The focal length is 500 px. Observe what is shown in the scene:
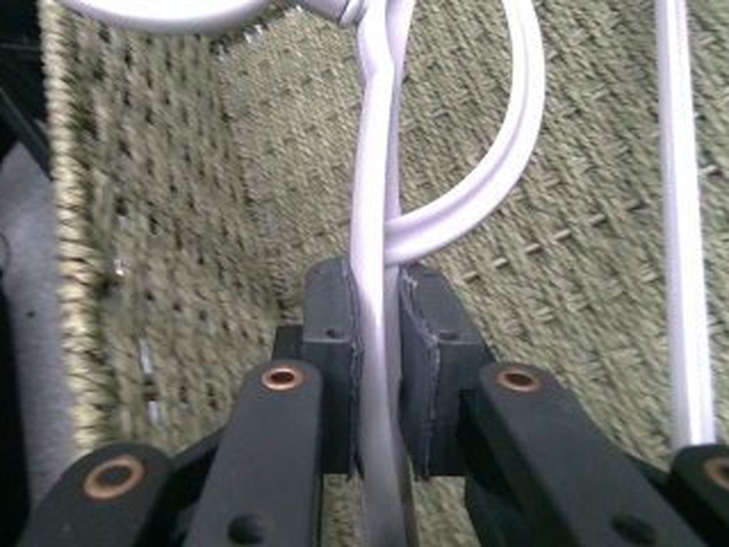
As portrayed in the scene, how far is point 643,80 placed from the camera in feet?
0.644

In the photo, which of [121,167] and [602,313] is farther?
[602,313]

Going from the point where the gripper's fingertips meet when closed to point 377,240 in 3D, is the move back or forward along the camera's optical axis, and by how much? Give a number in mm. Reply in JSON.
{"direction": "back", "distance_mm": 23}

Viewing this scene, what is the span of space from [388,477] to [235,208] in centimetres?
15.2

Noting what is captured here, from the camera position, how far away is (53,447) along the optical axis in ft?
3.105

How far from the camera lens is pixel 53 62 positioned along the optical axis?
124 millimetres

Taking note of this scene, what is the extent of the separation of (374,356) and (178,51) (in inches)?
7.73

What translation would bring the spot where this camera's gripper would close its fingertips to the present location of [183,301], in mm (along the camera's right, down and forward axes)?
(-51, 1, 22)

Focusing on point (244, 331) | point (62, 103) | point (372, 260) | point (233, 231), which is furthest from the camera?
point (233, 231)

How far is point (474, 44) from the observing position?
22.3 cm

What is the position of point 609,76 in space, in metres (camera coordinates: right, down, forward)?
(0.095, -0.077, 0.200)

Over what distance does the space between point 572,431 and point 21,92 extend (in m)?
1.251

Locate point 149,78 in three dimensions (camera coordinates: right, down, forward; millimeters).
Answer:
(-80, -73, 177)

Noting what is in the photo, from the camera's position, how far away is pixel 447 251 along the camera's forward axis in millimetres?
200

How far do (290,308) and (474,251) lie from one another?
7.9 cm

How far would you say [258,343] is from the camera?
0.579 ft

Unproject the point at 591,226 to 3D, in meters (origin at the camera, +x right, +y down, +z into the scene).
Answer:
(0.082, -0.017, 0.186)

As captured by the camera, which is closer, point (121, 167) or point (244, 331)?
point (121, 167)

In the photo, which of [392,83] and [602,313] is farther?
[602,313]

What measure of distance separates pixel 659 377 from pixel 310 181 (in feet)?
0.505

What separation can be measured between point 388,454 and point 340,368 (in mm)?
20

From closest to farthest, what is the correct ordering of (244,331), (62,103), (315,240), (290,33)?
1. (62,103)
2. (244,331)
3. (315,240)
4. (290,33)

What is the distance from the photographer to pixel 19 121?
970mm

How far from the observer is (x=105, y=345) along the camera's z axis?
3.92 inches

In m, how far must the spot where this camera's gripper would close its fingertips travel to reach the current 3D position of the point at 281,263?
0.112

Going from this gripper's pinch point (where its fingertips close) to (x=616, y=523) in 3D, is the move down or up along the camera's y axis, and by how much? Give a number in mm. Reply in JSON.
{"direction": "down", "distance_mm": 17}

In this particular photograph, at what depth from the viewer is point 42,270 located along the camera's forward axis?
1094 millimetres
